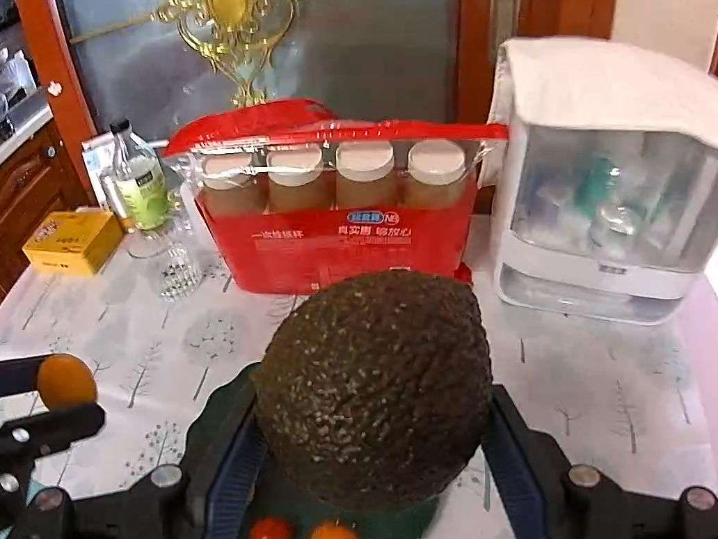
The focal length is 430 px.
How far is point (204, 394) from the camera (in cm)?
42.6
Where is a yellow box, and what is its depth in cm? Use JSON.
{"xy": [68, 242], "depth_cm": 55.1}
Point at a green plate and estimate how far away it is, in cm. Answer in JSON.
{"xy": [389, 537], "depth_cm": 30.6}
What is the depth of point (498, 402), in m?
0.10
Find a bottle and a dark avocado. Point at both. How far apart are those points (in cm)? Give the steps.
Bottle: at (138, 173), depth ≈ 53.6 cm
Dark avocado: at (373, 380), depth ≈ 8.8 cm
Difference in the image plane ≈ 38.6 cm
Depth difference = 53.6 − 8.8 = 44.8 cm
Total distance = √(difference in the image plane² + depth difference²) = √(38.6² + 44.8²) = 59.1 cm
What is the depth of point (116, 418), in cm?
40.1
